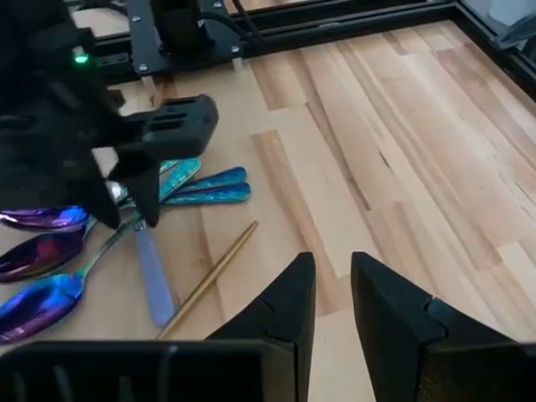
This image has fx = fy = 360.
Image vertical correction to aim the gripper at the plain silver knife seen at (154, 274): down
the plain silver knife seen at (154, 274) sideways distance from gripper (centimeters): left 13.1
the plain silver knife seen at (154, 274) forward distance from tips along the gripper's axis (centimeters): 15.6
